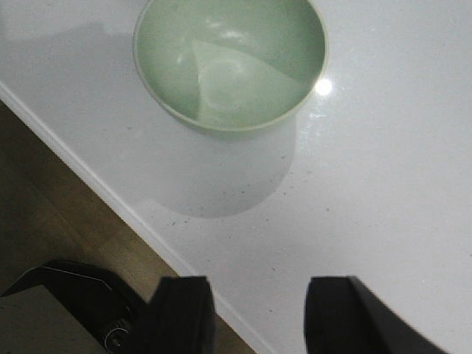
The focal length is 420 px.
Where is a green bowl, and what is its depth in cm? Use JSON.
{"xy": [230, 64], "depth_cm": 34.5}
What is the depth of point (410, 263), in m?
0.318
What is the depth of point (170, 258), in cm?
31.3
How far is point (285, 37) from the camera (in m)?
0.332
